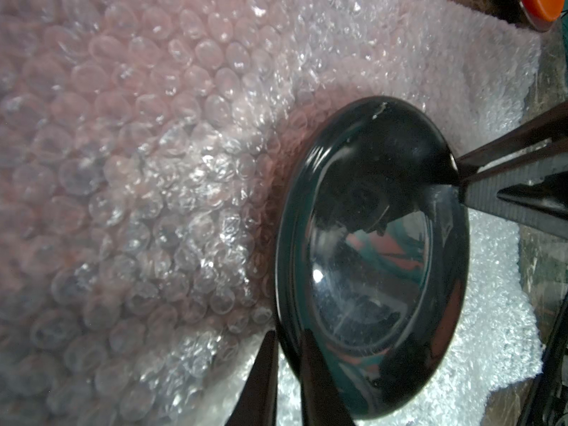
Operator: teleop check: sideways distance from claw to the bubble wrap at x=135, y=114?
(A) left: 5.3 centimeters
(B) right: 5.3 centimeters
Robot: (A)
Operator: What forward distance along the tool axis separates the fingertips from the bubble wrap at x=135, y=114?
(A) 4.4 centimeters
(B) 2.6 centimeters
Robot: (B)
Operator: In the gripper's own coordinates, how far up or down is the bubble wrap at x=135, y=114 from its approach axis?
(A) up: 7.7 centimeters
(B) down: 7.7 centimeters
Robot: (A)
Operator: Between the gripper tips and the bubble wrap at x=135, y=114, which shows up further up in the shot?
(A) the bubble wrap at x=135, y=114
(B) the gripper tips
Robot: (A)
